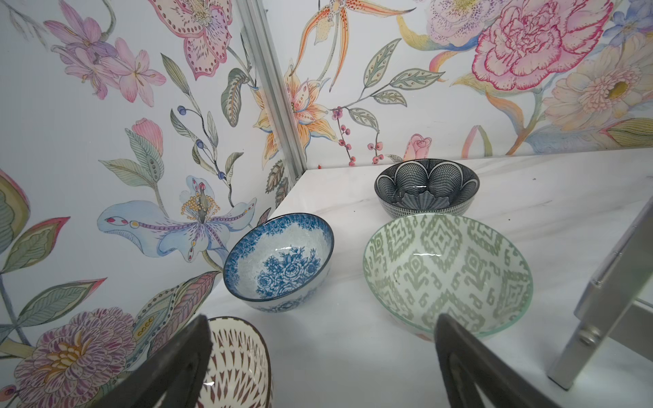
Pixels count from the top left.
Q: Depth ordering question: the spot at pixel (274, 250) in front of the spot at pixel (517, 110) relative to the camera?
A: yep
Q: Depth ordering question: the spot at pixel (71, 278) in front of the spot at pixel (299, 29) relative to the camera?
A: yep
Q: Depth ordering question: the spot at pixel (341, 129) in front of the spot at pixel (314, 372) relative to the camera?
A: nope
Q: Distance from camera to the spot at pixel (51, 178): does it exceed 88 mm?
A: yep
Q: Distance, the spot at pixel (51, 178) to the spot at pixel (71, 278), in mm? Roughly is fine. Digits only.
A: 91
Q: Tell me the distance between the spot at pixel (274, 250) and the spot at pixel (314, 372). Give it in mm. Roughly is fine. Digits only.
A: 132
